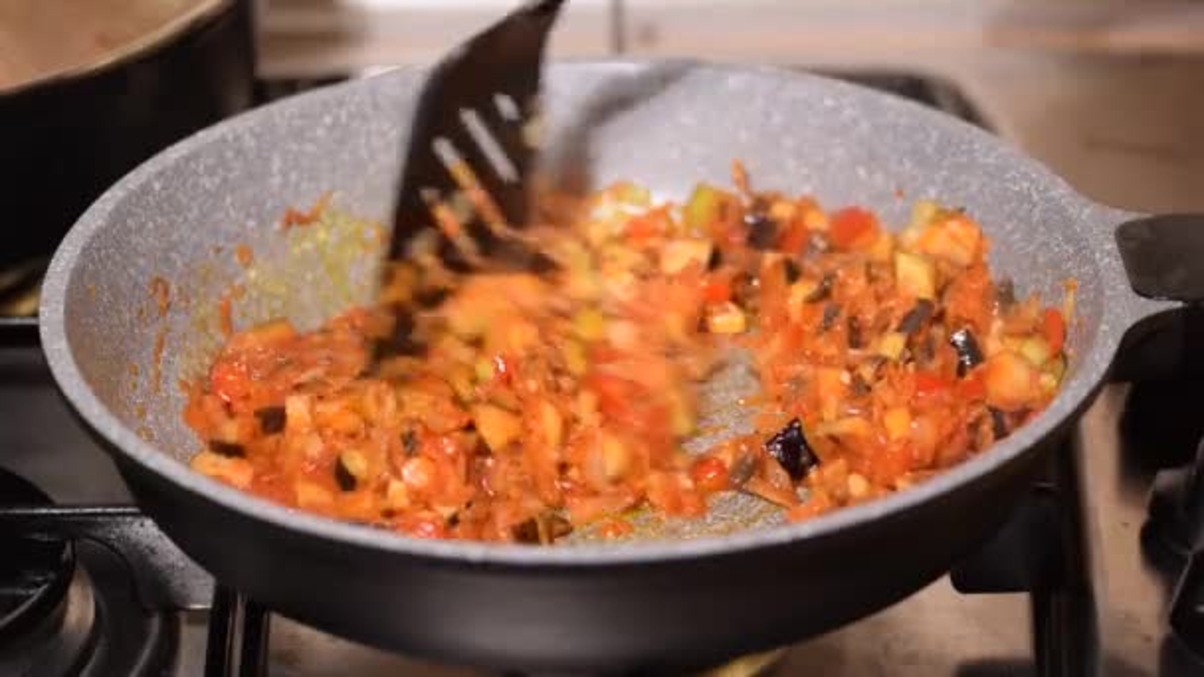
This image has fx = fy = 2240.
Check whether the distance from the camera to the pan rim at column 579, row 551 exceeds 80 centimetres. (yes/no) no
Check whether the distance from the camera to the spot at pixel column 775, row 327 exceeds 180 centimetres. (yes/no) no
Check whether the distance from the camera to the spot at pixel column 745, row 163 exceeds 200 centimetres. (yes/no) no
